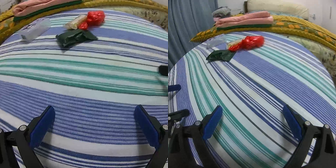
Looking at this photo, what's the depth of the crumpled red plastic bag at (95, 18)?
=> Roughly 21.9 cm
Out of the striped bed sheet at (88, 71) and the pale yellowish wrapper at (75, 22), which is closer in?
=> The striped bed sheet
Is the separation between the dark green wrapper at (75, 37) and the camera under 40 cm?
=> Yes
Estimate the camera's range to the spot at pixel (150, 84).
=> Roughly 13.0 cm
Give me the direct distance from the dark green wrapper at (75, 37) to the spot at pixel (55, 70).
=> Roughly 8.2 cm
